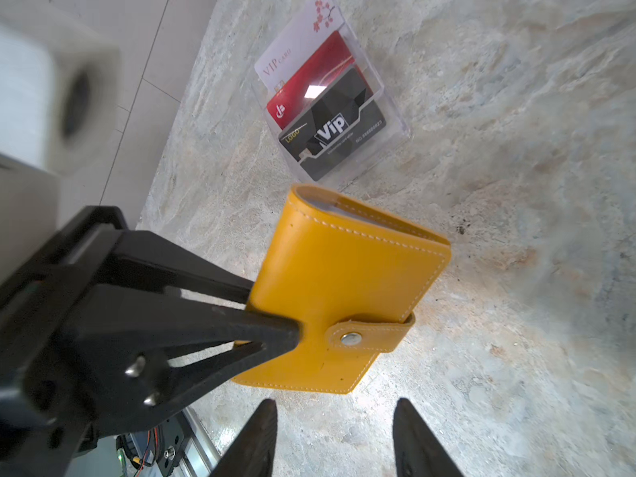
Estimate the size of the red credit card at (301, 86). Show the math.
True span ≈ 8.5 cm
Edges: (271, 115), (345, 45)
Span in the image = √((345 - 271)² + (115 - 45)²) = 102 px
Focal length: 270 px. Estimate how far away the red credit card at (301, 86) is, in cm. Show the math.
Depth = focal length · true span / span in the image = 270 · 8.5 / 102 = 22.5 cm
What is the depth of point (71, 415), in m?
0.09
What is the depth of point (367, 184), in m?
0.26
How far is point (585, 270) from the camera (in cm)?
16.6
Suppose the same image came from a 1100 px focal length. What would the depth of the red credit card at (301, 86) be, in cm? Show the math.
Depth = focal length · true span / span in the image = 1100 · 8.5 / 102 = 91.7 cm
